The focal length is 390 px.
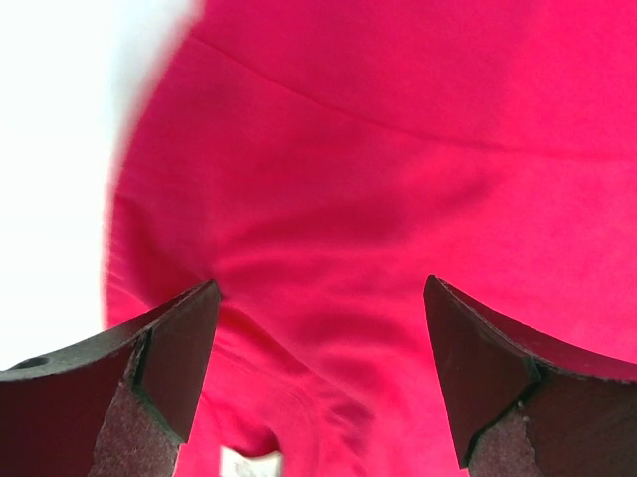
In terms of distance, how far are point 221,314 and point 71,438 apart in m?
0.10

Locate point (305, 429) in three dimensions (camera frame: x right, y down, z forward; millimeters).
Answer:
(-10, 99, 202)

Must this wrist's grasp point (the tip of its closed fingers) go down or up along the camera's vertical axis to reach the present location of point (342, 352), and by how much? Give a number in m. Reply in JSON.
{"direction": "down", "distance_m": 0.033}

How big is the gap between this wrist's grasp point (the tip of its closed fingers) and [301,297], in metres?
0.02

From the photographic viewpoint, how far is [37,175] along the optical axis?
0.407ft

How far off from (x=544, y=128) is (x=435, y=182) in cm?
4.7

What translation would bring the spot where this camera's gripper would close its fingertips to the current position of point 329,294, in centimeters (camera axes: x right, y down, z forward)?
(0.4, 0.5, 1.7)

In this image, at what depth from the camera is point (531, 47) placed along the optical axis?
0.14m

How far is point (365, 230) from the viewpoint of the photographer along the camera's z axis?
0.15m

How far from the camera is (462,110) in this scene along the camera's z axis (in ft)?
0.46

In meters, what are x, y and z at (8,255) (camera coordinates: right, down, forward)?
(-0.109, 0.005, 0.134)

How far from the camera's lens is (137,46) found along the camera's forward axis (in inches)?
4.51

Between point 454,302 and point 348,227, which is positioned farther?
point 348,227

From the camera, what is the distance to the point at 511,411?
0.08 meters

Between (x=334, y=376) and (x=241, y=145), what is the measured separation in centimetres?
11.5

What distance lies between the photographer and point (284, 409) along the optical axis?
19.4 centimetres

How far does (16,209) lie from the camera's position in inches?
5.02

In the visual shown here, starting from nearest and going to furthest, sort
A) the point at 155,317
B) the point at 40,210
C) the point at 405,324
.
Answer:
1. the point at 155,317
2. the point at 40,210
3. the point at 405,324

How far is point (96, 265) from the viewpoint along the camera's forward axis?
0.467ft

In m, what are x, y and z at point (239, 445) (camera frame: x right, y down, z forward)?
(-0.044, 0.108, 0.203)

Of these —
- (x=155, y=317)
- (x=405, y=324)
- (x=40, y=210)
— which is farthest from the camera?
(x=405, y=324)

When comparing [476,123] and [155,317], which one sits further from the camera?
[476,123]

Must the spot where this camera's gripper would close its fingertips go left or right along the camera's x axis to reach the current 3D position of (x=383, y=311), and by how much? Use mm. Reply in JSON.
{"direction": "right", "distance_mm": 28}

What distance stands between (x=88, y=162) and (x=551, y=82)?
16.5cm

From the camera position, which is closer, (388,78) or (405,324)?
(388,78)

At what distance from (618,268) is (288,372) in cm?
16.3

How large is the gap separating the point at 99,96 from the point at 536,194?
0.17 m
